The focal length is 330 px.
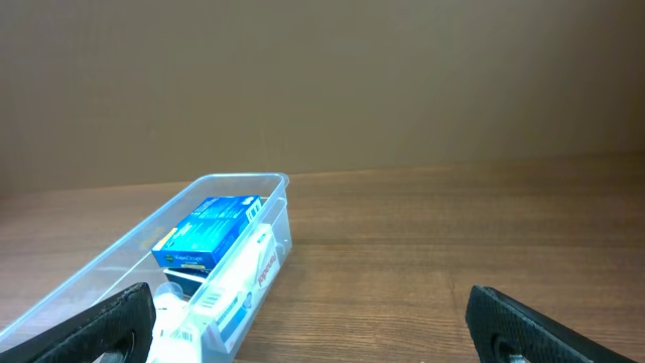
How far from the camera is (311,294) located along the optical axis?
0.355 metres

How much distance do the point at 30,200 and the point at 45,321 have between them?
0.651m

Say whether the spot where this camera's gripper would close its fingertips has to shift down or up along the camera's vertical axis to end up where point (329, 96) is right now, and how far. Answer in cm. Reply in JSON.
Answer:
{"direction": "up", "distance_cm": 18.1}

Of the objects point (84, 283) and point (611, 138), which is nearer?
point (84, 283)

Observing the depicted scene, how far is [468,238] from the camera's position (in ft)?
1.326

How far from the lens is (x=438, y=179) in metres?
0.549

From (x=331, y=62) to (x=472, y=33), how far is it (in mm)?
219

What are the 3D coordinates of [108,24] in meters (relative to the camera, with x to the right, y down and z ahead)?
(-0.368, -0.271, 0.564)

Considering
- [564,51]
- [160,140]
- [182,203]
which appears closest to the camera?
[182,203]

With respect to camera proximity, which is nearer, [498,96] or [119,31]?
[498,96]

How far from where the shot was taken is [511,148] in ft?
1.856

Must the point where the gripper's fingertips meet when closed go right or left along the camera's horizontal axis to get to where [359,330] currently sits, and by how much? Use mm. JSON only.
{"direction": "right", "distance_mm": 38}

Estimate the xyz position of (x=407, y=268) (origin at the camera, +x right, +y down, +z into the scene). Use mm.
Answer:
(100, 101, 371)

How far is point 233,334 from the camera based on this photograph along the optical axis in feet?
0.960

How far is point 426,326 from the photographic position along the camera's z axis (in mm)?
300

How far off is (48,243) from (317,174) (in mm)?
472

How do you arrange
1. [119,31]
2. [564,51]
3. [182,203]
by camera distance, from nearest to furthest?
[182,203]
[564,51]
[119,31]

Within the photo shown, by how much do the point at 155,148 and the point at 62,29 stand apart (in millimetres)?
255

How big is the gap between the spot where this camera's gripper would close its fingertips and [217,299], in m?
0.217

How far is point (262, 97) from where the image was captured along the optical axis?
23.11 inches

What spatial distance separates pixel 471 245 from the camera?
0.390 meters

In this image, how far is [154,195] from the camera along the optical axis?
656 millimetres

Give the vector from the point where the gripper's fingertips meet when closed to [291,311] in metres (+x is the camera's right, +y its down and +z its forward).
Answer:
(-0.029, 0.101, 0.244)

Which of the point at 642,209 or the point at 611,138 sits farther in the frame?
the point at 611,138

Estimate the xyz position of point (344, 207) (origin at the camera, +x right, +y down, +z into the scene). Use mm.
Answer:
(39, 42, 514)

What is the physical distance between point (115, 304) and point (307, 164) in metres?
0.564

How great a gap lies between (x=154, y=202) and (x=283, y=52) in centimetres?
37.1
